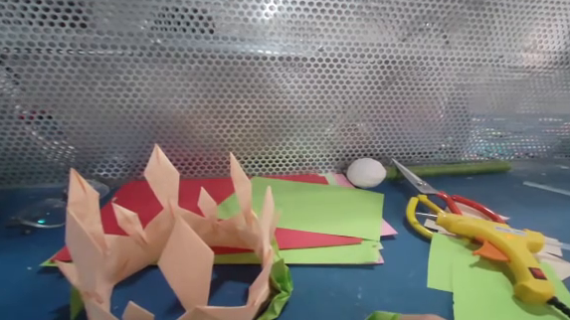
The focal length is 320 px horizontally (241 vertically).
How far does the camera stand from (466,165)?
1.753 ft

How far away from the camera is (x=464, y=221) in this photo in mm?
322

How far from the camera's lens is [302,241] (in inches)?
13.08

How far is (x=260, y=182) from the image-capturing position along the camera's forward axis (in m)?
0.50

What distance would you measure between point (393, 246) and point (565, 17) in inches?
22.53

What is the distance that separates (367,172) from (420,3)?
36.5 cm

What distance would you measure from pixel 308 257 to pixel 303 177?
229 millimetres

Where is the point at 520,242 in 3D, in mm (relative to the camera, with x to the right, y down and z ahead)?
(232, 108, 288)

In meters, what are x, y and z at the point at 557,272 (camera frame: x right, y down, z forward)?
(0.261, 0.143, 0.276)

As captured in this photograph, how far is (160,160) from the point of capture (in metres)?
0.28

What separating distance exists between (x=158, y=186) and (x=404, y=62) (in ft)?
1.56

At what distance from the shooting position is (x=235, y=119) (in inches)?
22.37

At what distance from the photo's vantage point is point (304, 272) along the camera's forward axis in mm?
292

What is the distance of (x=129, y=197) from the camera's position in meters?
0.45

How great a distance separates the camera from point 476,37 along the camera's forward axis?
51.6 cm

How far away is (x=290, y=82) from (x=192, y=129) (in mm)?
203

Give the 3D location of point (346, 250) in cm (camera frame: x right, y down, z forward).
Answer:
(6.3, 12.2, 31.1)

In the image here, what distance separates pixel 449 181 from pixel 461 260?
25.2cm
